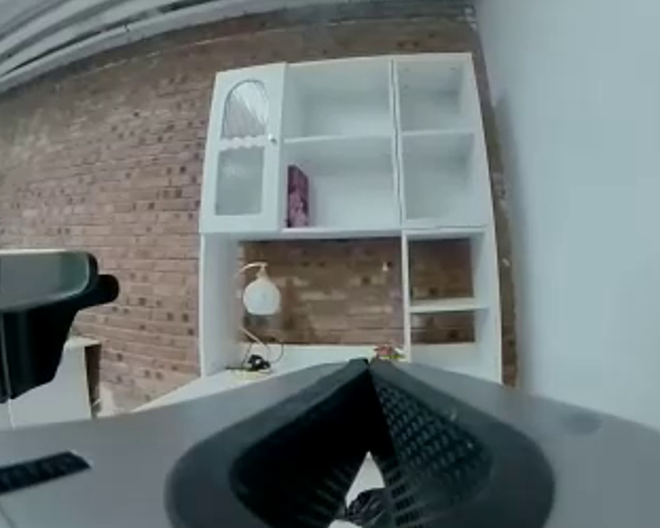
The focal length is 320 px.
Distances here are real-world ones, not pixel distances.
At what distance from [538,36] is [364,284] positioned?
115.0 centimetres

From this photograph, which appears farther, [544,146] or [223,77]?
[223,77]

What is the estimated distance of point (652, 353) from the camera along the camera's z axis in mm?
444

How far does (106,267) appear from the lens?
1644mm

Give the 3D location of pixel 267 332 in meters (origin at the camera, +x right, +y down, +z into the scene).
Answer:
(-0.282, 0.312, 1.455)

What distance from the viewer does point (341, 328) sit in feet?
4.572

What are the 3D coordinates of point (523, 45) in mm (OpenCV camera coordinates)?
(679, -763, 836)

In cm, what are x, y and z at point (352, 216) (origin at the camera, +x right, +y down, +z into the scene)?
(9.0, -19.5, 130.3)

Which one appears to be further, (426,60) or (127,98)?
(127,98)

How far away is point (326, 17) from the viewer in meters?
1.415

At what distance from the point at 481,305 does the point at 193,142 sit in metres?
1.536

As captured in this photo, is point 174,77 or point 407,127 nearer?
point 407,127

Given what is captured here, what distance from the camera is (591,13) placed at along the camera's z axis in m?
0.451

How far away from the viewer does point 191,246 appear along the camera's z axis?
1.533 m

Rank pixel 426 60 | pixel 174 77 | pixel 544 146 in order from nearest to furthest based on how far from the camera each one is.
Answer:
pixel 544 146, pixel 426 60, pixel 174 77

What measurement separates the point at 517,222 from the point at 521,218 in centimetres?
4.3

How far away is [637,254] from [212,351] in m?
1.333

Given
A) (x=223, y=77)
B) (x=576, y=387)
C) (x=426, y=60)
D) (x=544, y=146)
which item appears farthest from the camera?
(x=223, y=77)

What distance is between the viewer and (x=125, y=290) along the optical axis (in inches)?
63.53

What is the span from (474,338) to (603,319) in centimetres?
60.0

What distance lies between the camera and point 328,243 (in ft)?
4.598

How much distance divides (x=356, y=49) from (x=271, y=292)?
1243 millimetres

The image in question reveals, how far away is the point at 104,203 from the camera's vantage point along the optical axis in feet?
5.424
